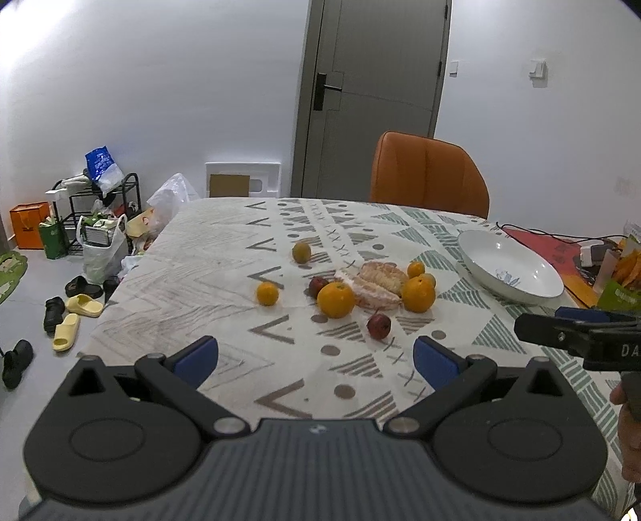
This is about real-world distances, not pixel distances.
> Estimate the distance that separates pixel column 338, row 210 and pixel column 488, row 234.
Straight line: 0.297 m.
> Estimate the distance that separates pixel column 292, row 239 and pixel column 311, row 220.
Straight line: 0.091 m.
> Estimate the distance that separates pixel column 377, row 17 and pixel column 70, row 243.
Straight line: 2.521 m.
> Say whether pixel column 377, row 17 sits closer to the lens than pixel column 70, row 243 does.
yes
